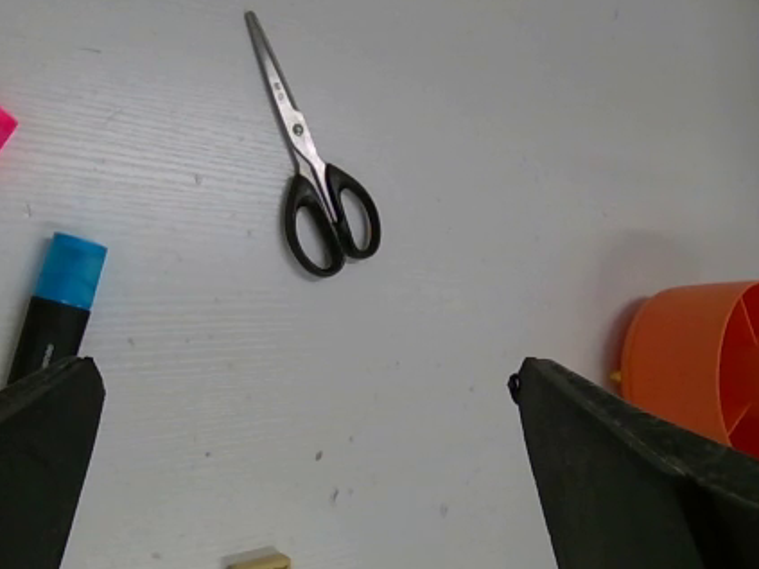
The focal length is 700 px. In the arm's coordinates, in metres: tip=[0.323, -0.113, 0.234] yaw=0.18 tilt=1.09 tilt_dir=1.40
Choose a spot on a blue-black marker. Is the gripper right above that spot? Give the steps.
Blue-black marker: pixel (56, 320)
Going straight down, the gripper lands at: (66, 365)
Error right in the picture ~ -0.008 m
Error up in the picture ~ 0.021 m
Picture right, in the arm's axes = (cos(yaw), sin(yaw)) = (cos(0.18), sin(0.18)) = (0.984, 0.179)
Picture up, in the arm's axes = (-sin(yaw), cos(yaw)) = (-0.179, 0.984)
Move = error right * picture right + error up * picture up = -0.008 * (0.984, 0.179) + 0.021 * (-0.179, 0.984) = (-0.012, 0.019) m
Target = tip + move = (0.323, -0.113) + (-0.012, 0.019) = (0.311, -0.094) m
Length of the move = sqrt((-0.012)**2 + 0.019**2) = 0.022 m
Lined up (within 0.02 m)? 0.022 >= 0.02, so no
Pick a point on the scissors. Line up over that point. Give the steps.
Scissors: pixel (320, 185)
Going straight down, the gripper lands at: (66, 365)
Error right in the picture ~ 0.139 m
Error up in the picture ~ 0.105 m
Picture right, in the arm's axes = (cos(yaw), sin(yaw)) = (cos(0.18), sin(0.18)) = (0.984, 0.179)
Picture up, in the arm's axes = (-sin(yaw), cos(yaw)) = (-0.179, 0.984)
Move = error right * picture right + error up * picture up = 0.139 * (0.984, 0.179) + 0.105 * (-0.179, 0.984) = (0.118, 0.128) m
Target = tip + move = (0.323, -0.113) + (0.118, 0.128) = (0.441, 0.015) m
Length of the move = sqrt(0.118**2 + 0.128**2) = 0.174 m
Lined up already (within 0.02 m)? 0.174 >= 0.02, so no
